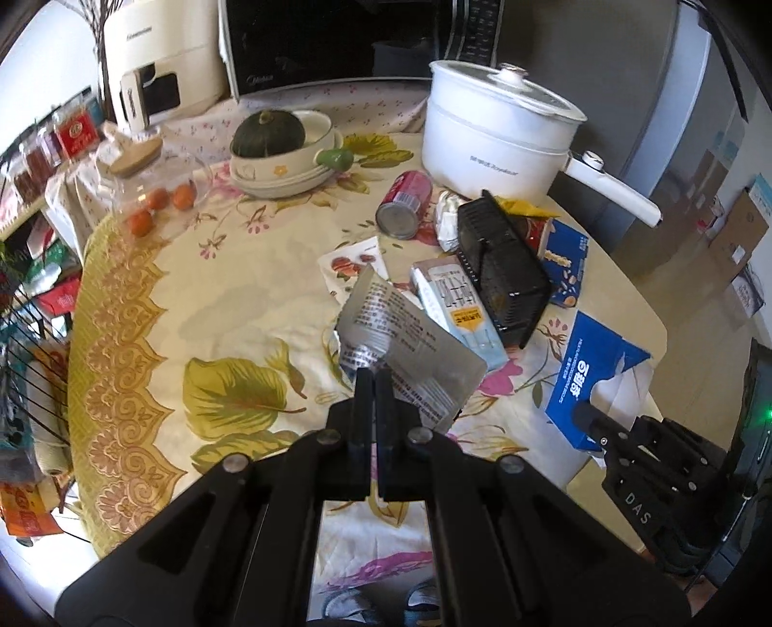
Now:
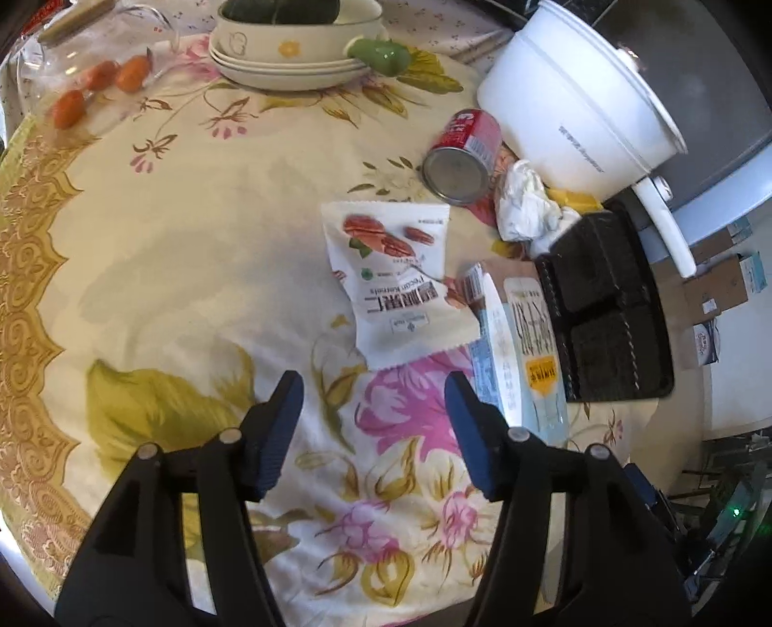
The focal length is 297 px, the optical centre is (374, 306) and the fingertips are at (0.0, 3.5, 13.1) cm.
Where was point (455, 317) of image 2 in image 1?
[402, 299]
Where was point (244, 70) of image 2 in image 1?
[257, 188]
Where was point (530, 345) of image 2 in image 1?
[453, 301]
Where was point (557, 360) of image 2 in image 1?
[482, 309]
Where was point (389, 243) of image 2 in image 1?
[357, 269]
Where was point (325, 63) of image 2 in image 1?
[304, 173]
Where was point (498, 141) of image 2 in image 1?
[428, 187]
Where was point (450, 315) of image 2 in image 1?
[399, 298]
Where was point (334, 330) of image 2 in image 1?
[333, 323]
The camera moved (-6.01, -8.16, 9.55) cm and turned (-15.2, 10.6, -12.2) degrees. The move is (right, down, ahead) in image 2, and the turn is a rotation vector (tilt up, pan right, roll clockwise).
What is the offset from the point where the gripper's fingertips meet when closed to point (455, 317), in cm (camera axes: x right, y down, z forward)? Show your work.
Same point in image 1: (402, 299)
Lens distortion: small
Without the rotation = (402, 299) rotated by (15.2, -10.6, 12.2) degrees = (357, 219)
Parallax in x = 357 - 455 = -98 px
Pixels from centre = 357 - 374 = -17 px
Depth = (focal length * move right - pixels from centre * move ahead) / parallax = (297 * (-6.01) - (-17) * 9.55) / (-98) = (-1784.97 - (-162.35)) / (-98) = -1622.62 / (-98) = 16.6 cm
Right of the camera ~ 4.7 cm
Down from the camera ~ 0.6 cm
Offset = (right, down, depth) - fingertips = (4.7, 0.6, 16.6) - (0.0, 3.5, 13.1) = (4.7, -2.9, 3.5) cm
Between the fingers? no
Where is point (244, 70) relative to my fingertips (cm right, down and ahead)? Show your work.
Same point in image 1: (257, 188)
Lens distortion: too large to triangulate
Depth by eye ~ 16.2 cm
Right of the camera ~ -10.3 cm
Down from the camera ~ -18.7 cm
Offset = (right, down, depth) - fingertips = (-10.3, -18.7, 16.2) - (0.0, 3.5, 13.1) = (-10.3, -22.2, 3.1) cm
Between the fingers? no
